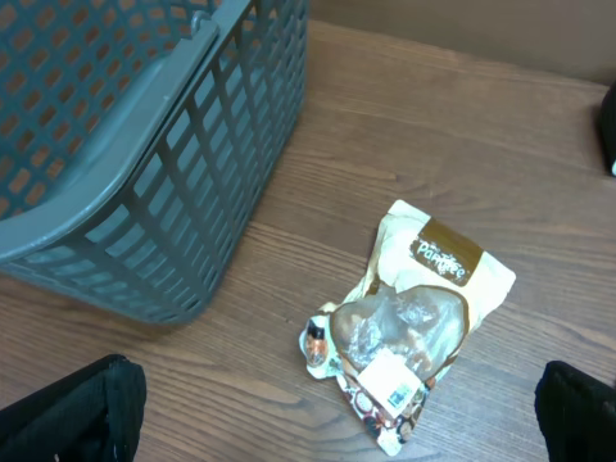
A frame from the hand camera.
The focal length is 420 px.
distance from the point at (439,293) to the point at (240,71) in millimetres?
275 millimetres
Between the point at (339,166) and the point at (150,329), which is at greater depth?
the point at (339,166)
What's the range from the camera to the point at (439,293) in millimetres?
411 millimetres
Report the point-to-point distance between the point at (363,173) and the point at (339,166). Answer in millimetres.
33 millimetres
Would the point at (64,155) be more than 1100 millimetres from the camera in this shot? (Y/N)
N
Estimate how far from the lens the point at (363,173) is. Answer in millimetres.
520 millimetres
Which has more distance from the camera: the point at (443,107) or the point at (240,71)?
the point at (443,107)
